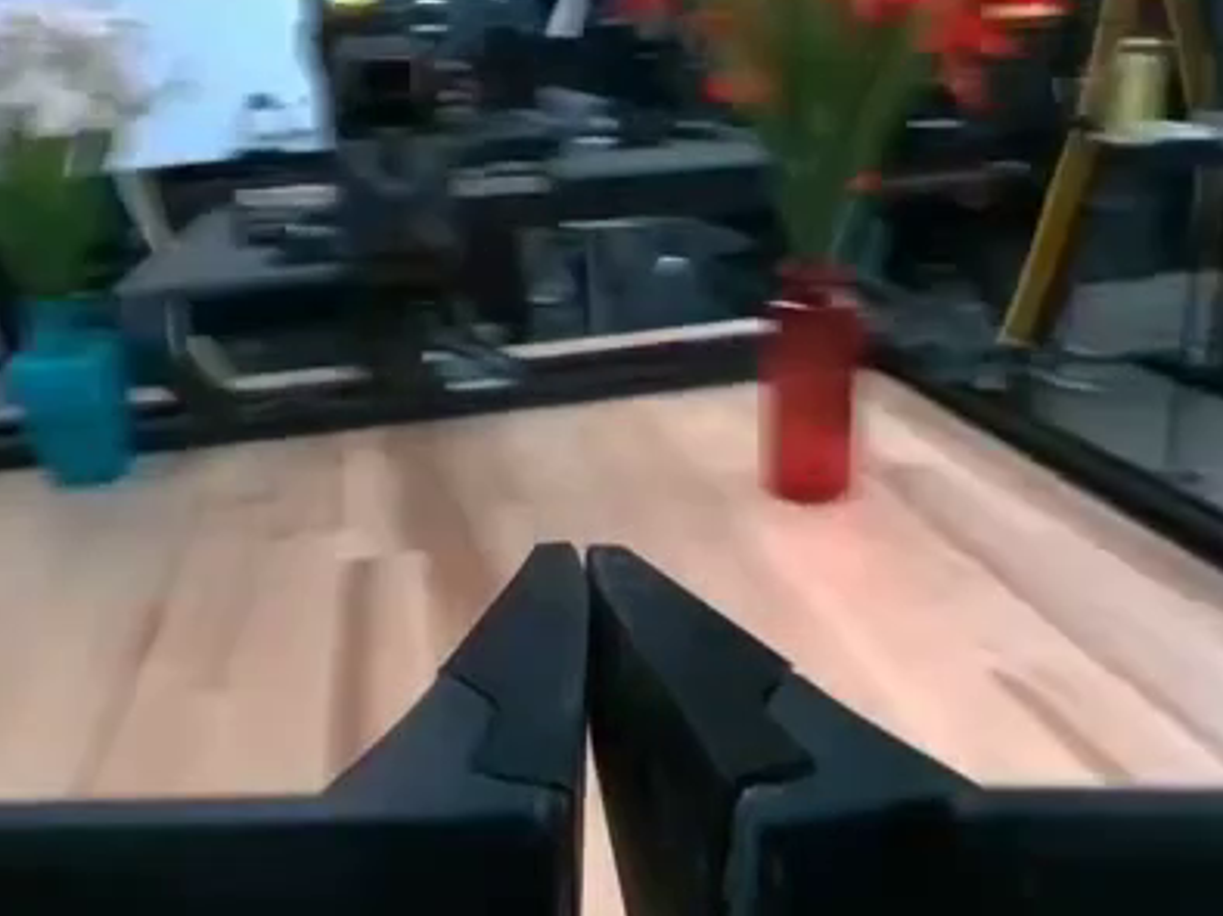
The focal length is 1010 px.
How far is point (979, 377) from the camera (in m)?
0.68
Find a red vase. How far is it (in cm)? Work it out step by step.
Location: (811, 352)
Edge pixels: (813, 268), (813, 501)
Apparent size = 501 - 268 = 233 px
Physical size ≈ 13.0 cm
Depth = focal length × physical size / apparent size = 1010 × 13.0 / 233 = 56.4 cm
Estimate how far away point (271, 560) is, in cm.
56.1
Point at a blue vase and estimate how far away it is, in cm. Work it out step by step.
Location: (66, 367)
Edge pixels: (62, 298), (74, 484)
Apparent size = √((74 - 62)² + (484 - 298)²) = 186 px
Physical size ≈ 12.7 cm
Depth = focal length × physical size / apparent size = 1010 × 12.7 / 186 = 69.0 cm
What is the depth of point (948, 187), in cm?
235.3
